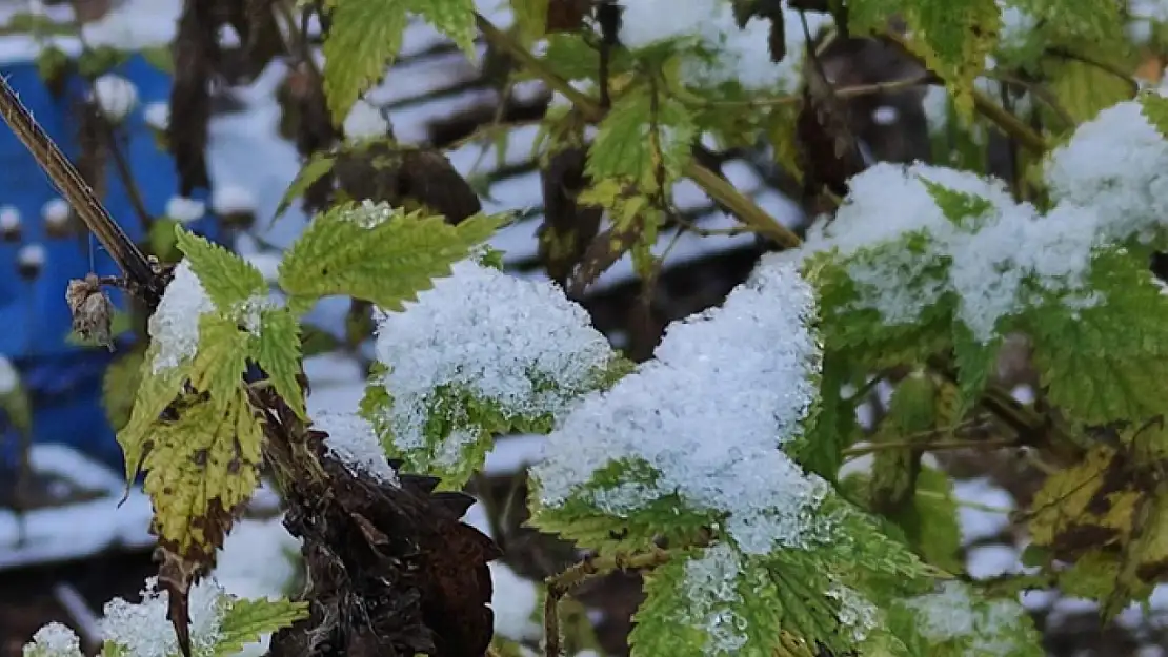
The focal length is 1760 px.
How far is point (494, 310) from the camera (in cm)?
35.7
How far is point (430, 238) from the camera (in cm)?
32.8
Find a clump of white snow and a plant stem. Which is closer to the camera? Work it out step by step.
Clump of white snow: pixel (709, 419), depth ≈ 34.1 cm
Plant stem: pixel (596, 116), depth ≈ 50.8 cm
Compare the depths: 34.1 < 50.8
Closer: clump of white snow
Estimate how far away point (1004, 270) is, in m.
0.406
